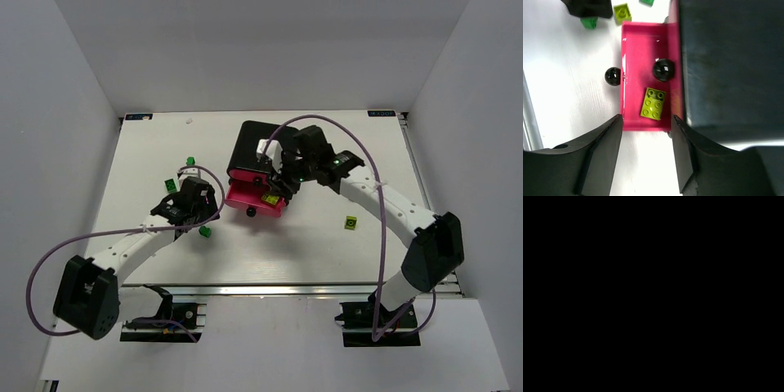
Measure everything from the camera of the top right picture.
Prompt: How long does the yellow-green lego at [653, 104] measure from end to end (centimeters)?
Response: ~4.7 cm

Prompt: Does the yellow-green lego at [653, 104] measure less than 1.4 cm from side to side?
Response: no

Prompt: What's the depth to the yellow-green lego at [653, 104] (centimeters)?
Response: ~26.0 cm

